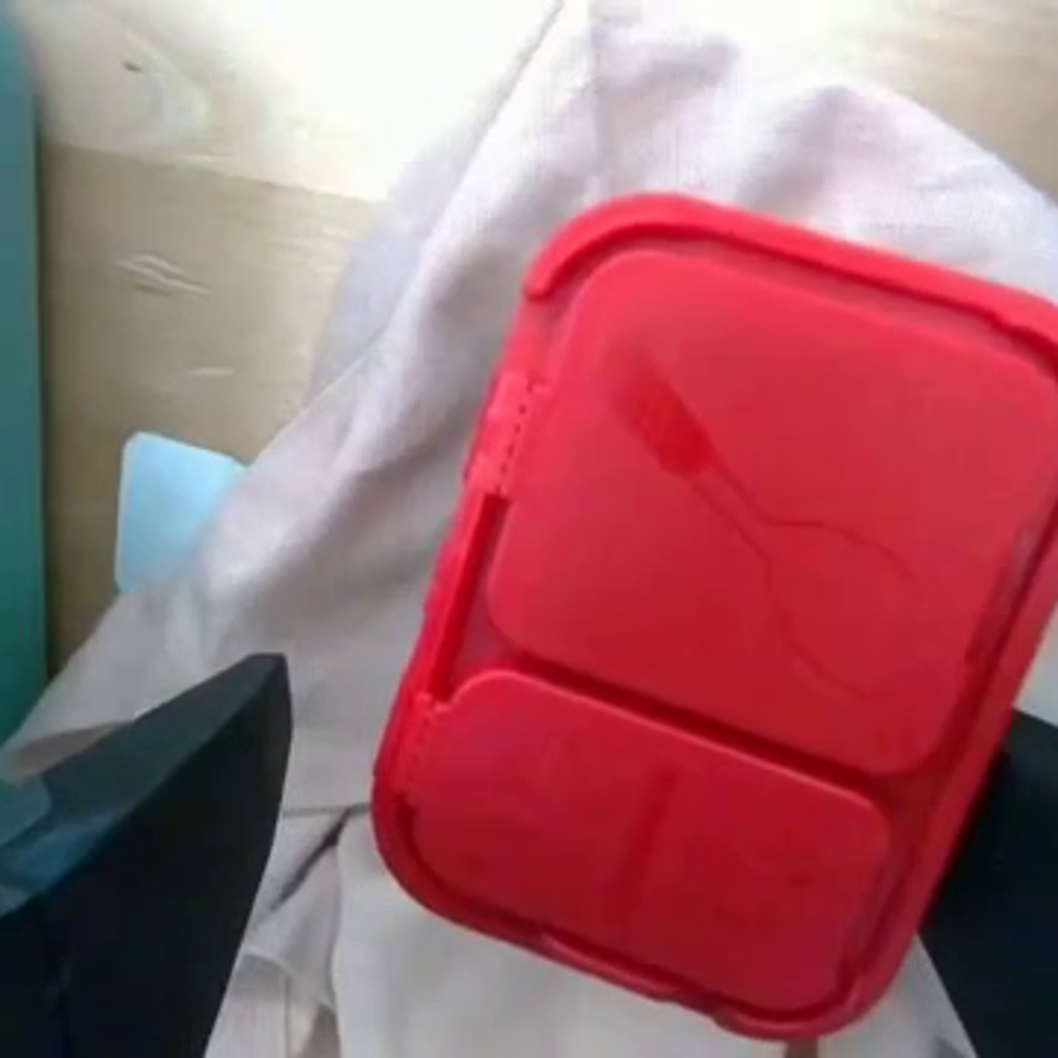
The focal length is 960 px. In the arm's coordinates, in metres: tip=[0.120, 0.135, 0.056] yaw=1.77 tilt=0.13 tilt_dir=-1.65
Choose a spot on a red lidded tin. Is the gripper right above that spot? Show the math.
Red lidded tin: at (745, 603)
Where the gripper would land: (588, 695)
Gap right in the picture ≈ 0.014 m
Gap up in the picture ≈ 0.022 m
Picture right, in the arm's axes = (cos(yaw), sin(yaw)) = (cos(1.77), sin(1.77)) = (-0.198, 0.980)
Picture up, in the arm's axes = (-sin(yaw), cos(yaw)) = (-0.980, -0.198)
Move = gap right × picture right + gap up × picture up = 0.014 × (-0.198, 0.980) + 0.022 × (-0.980, -0.198) = (-0.024, 0.009) m
New position = tip + move = (0.120, 0.135) + (-0.024, 0.009) = (0.096, 0.144) m
Distance to move = √((-0.024)² + 0.009²) = 0.026 m
Lined up (within 0.02 m)? 0.026 ≥ 0.02, so no
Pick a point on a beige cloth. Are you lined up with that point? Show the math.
Beige cloth: at (436, 354)
Where the gripper would land: (588, 695)
Gap right in the picture ≈ -0.027 m
Gap up in the picture ≈ 0.031 m
Picture right, in the arm's axes = (cos(yaw), sin(yaw)) = (cos(1.77), sin(1.77)) = (-0.198, 0.980)
Picture up, in the arm's axes = (-sin(yaw), cos(yaw)) = (-0.980, -0.198)
Move = gap right × picture right + gap up × picture up = -0.027 × (-0.198, 0.980) + 0.031 × (-0.980, -0.198) = (-0.025, -0.033) m
New position = tip + move = (0.120, 0.135) + (-0.025, -0.033) = (0.095, 0.102) m
Distance to move = √((-0.025)² + (-0.033)²) = 0.041 m
Lined up (within 0.02 m)? 0.041 ≥ 0.02, so no
